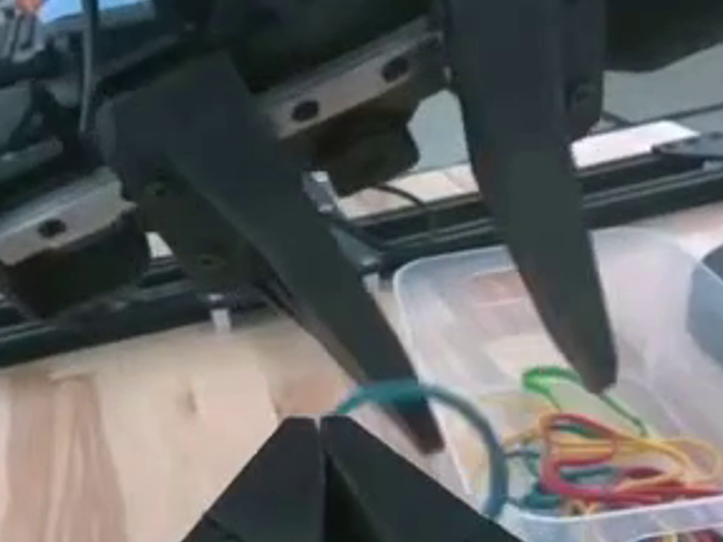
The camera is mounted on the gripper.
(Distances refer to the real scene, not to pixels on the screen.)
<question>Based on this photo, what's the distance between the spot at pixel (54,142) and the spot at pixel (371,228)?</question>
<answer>roughly 474 mm</answer>
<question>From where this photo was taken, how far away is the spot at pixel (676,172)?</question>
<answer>roughly 689 mm</answer>
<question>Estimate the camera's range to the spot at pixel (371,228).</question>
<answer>roughly 633 mm</answer>
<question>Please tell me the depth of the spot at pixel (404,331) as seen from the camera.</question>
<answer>roughly 525 mm</answer>
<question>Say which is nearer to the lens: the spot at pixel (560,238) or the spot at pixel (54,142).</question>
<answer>the spot at pixel (560,238)</answer>
